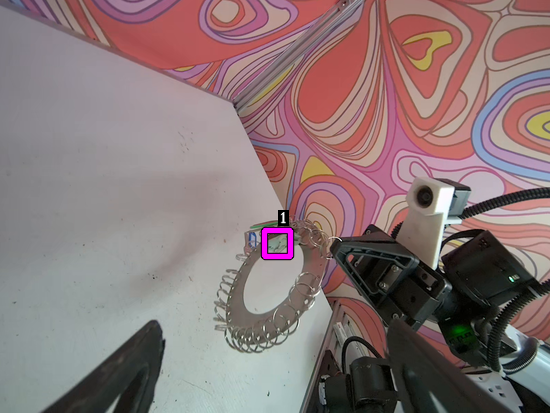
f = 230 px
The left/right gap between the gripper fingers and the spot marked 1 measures 0.6 cm to the right.
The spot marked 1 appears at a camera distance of 26.8 cm.
